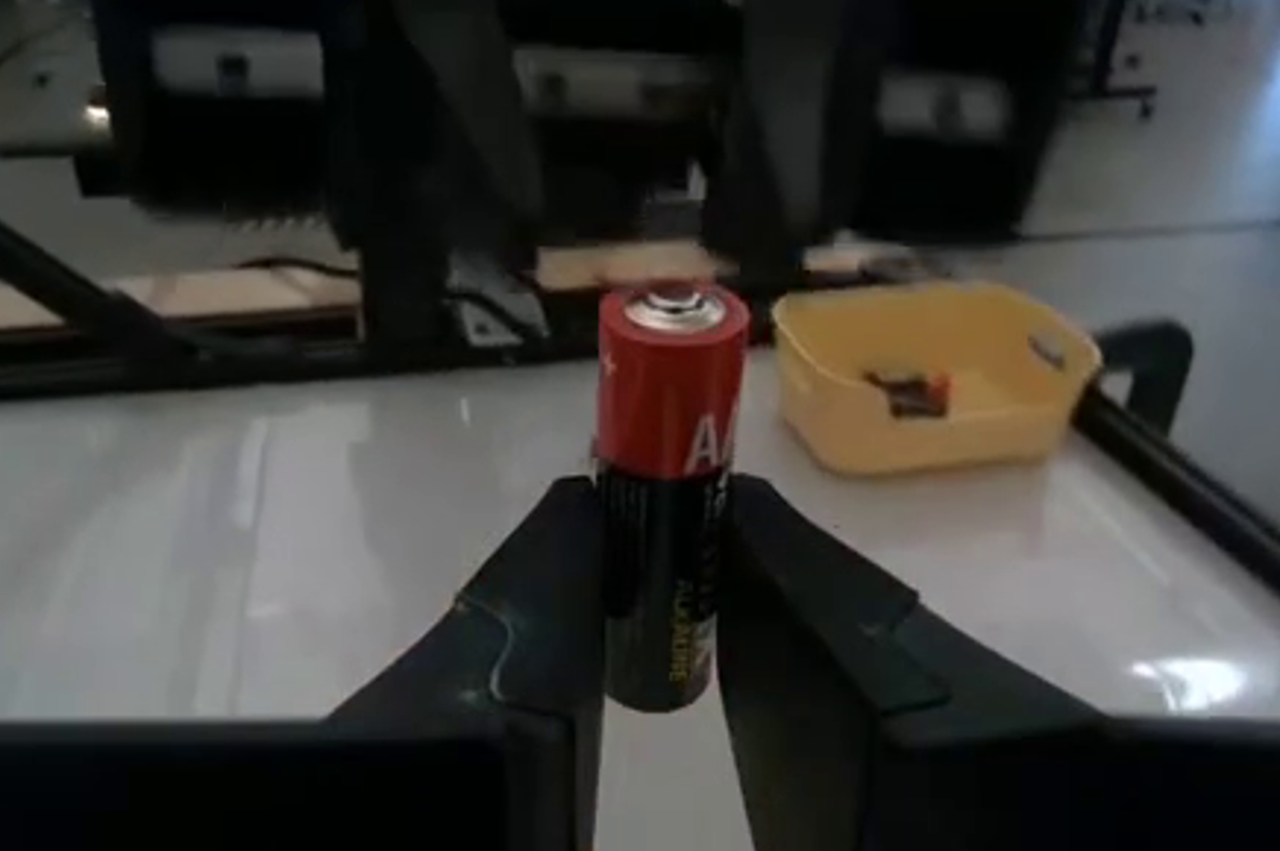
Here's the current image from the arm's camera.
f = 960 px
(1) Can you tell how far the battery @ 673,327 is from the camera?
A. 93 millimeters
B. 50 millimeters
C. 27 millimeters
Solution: A.
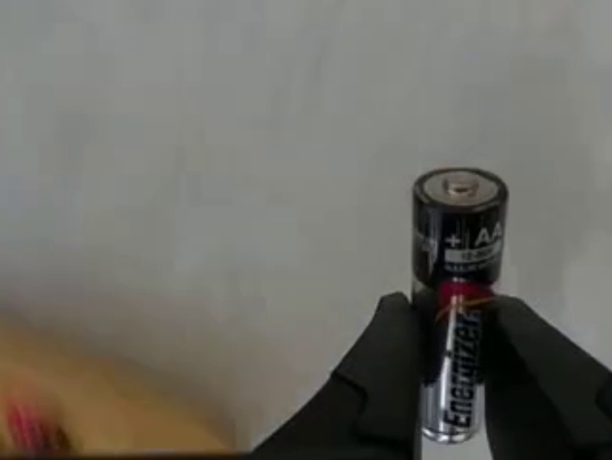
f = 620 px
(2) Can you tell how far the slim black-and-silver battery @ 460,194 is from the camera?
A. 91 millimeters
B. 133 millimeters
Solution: A.
